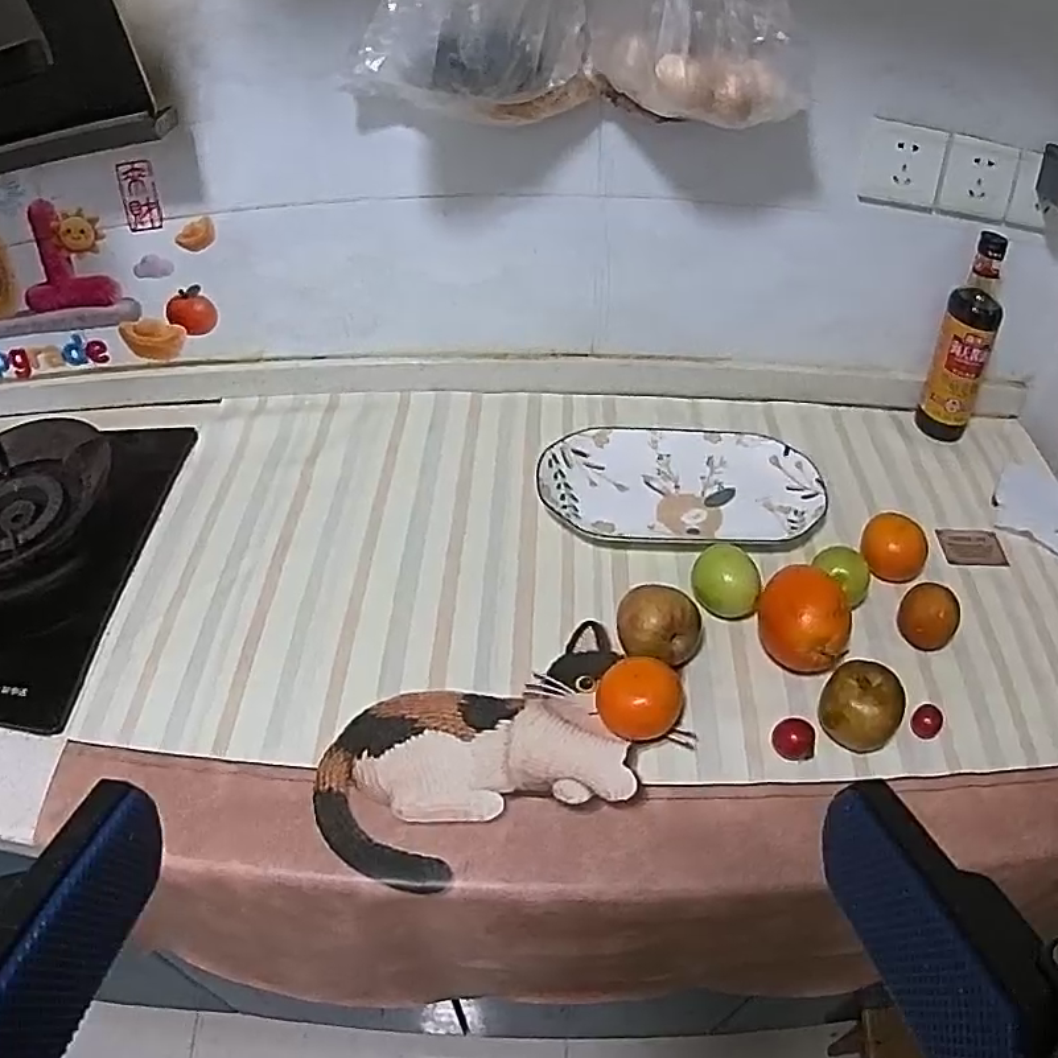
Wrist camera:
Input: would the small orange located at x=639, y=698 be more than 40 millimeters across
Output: Yep
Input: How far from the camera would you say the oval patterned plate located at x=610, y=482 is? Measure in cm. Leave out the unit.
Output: 76.3
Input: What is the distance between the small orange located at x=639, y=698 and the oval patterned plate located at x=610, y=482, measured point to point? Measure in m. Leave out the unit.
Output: 0.267
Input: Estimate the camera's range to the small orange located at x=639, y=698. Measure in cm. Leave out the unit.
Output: 55.6
